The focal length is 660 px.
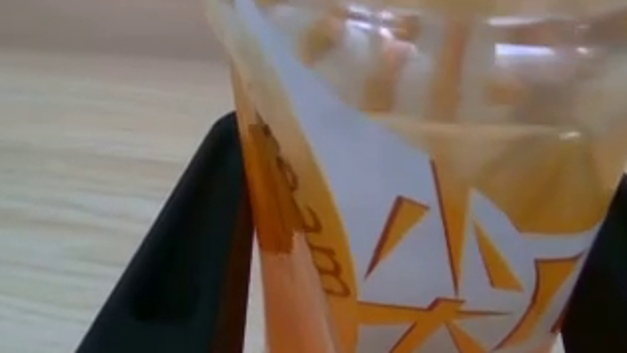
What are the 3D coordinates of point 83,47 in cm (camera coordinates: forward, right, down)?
(40.9, -14.1, -8.0)

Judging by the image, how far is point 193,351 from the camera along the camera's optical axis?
0.078 meters

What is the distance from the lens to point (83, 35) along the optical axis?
1.383ft

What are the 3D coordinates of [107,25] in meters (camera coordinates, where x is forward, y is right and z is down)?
(0.432, -0.134, -0.099)

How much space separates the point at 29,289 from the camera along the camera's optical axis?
258mm

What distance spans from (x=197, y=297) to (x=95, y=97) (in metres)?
0.300

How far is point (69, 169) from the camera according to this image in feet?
1.029

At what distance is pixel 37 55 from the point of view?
0.407 m

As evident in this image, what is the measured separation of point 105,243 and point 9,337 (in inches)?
1.95

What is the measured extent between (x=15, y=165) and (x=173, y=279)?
262 mm

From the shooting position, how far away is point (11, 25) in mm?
443

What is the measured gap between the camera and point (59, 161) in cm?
32.0

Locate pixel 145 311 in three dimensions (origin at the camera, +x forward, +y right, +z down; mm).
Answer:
(85, -21, 17)

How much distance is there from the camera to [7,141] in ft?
1.109

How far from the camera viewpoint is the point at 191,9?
17.31 inches
